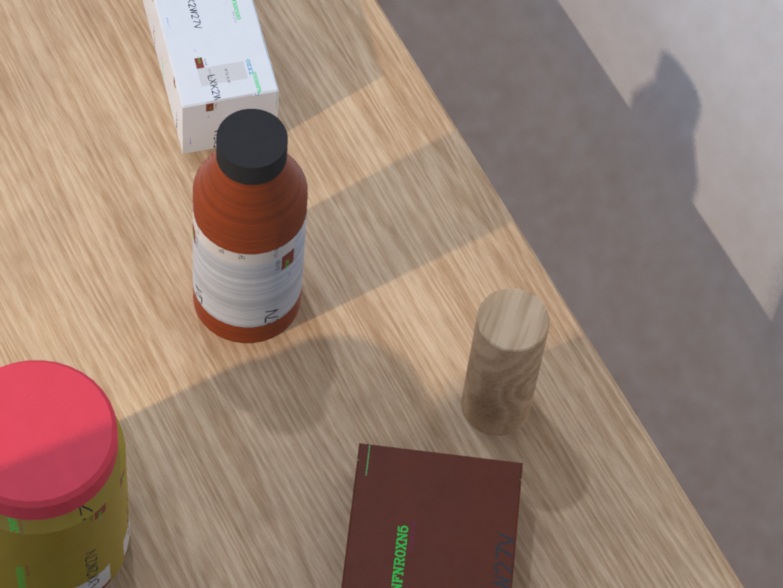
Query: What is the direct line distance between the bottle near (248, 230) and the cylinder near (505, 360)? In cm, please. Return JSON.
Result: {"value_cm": 12.3}
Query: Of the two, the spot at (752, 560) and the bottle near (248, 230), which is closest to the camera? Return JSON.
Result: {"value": "bottle near (248, 230)"}
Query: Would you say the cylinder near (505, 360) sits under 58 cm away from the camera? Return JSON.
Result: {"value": false}
